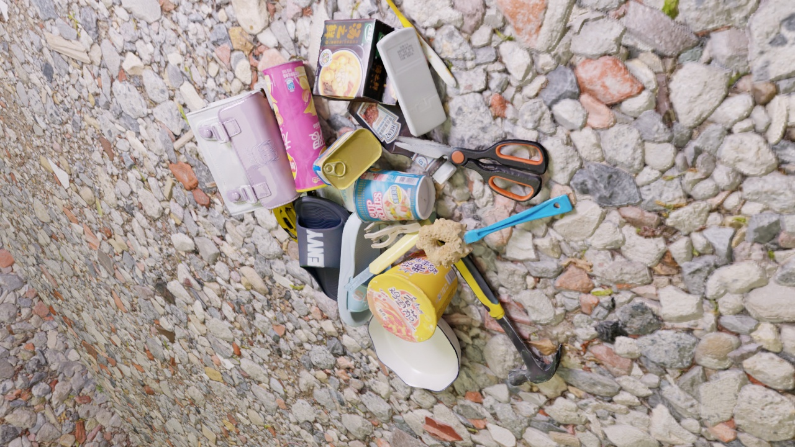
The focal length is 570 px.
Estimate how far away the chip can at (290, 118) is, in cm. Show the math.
Edge pixels: (281, 63), (315, 189)
Physical size across the line of sight ≈ 22.1 cm
Size in pixels = √((315 - 281)² + (189 - 63)²) = 131 px
Distance = focal length · physical size / size in pixels = 570 · 22.1 / 131 = 96.2 cm
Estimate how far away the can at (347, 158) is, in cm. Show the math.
Edge pixels: (323, 182), (373, 134)
Physical size across the line of sight ≈ 11.1 cm
Size in pixels = √((373 - 323)² + (182 - 134)²) = 69 px
Distance = focal length · physical size / size in pixels = 570 · 11.1 / 69 = 91.7 cm
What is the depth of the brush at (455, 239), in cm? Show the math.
Edge pixels: (428, 258), (567, 195)
Physical size across the line of sight ≈ 23.4 cm
Size in pixels = √((567 - 428)² + (258 - 195)²) = 153 px
Distance = focal length · physical size / size in pixels = 570 · 23.4 / 153 = 87.2 cm
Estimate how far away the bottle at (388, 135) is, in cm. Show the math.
Edge pixels: (356, 101), (441, 184)
Physical size across the line of sight ≈ 18.5 cm
Size in pixels = √((441 - 356)² + (184 - 101)²) = 119 px
Distance = focal length · physical size / size in pixels = 570 · 18.5 / 119 = 88.6 cm
